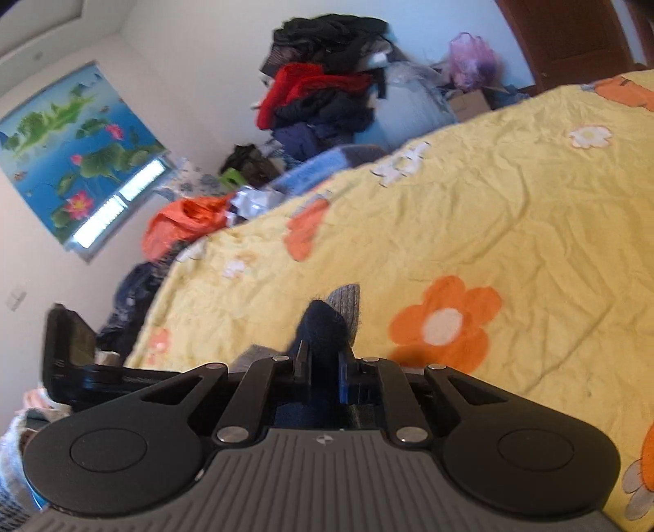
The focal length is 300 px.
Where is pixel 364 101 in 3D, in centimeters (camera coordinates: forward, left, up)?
(144.7, -21.9, 92.8)

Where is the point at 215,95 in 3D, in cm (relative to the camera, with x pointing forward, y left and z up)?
(224.7, 96.1, 158.6)

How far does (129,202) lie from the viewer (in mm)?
1989

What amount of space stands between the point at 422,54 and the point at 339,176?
67.00 inches

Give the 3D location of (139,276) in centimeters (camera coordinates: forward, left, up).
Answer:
(100.1, 69.4, -1.1)

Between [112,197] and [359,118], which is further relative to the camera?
[112,197]

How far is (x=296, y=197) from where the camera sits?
0.691 m

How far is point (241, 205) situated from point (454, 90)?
139.7 centimetres

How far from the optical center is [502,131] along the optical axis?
1.094 feet

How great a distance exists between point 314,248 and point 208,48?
2.551 m

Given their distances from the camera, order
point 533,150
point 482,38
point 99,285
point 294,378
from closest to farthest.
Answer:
1. point 294,378
2. point 533,150
3. point 482,38
4. point 99,285

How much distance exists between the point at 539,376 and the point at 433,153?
351mm

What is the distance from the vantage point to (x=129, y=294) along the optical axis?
930 millimetres

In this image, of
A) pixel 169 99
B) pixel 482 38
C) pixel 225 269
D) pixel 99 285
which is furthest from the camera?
pixel 169 99

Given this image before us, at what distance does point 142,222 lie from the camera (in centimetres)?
205.7

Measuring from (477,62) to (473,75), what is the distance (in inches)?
3.56

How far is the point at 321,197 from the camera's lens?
0.554m

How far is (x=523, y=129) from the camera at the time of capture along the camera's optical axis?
1.008 feet

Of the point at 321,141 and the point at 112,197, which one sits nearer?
the point at 321,141

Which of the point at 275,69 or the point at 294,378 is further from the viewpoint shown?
the point at 275,69

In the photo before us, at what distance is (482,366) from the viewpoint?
17.8 cm

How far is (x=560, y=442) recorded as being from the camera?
4.3 centimetres

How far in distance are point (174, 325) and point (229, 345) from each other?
0.269 meters
